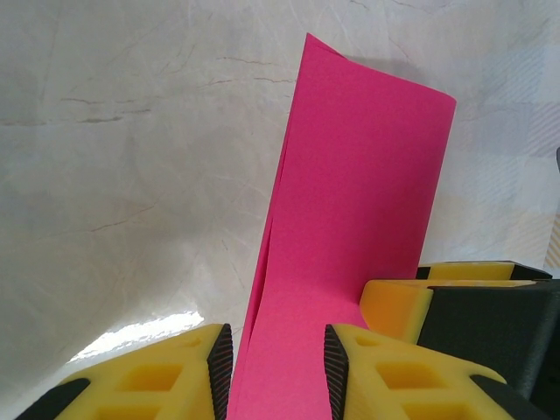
Q: fingers -> the paper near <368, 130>: lateral, vertical, depth in millimeters? Answer in JSON. Count right and up and forward as positive.
A: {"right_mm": 40, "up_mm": 39, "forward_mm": 79}
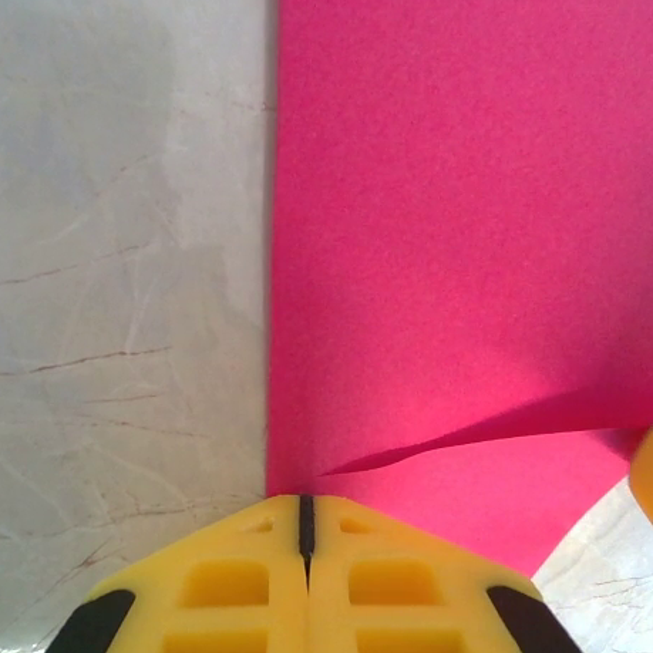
Q: fingers -> the paper near <505, 144>: lateral, vertical, depth in millimeters? Answer in JSON. Use signs: + is right and up and forward.
A: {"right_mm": 31, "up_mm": 58, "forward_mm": 22}
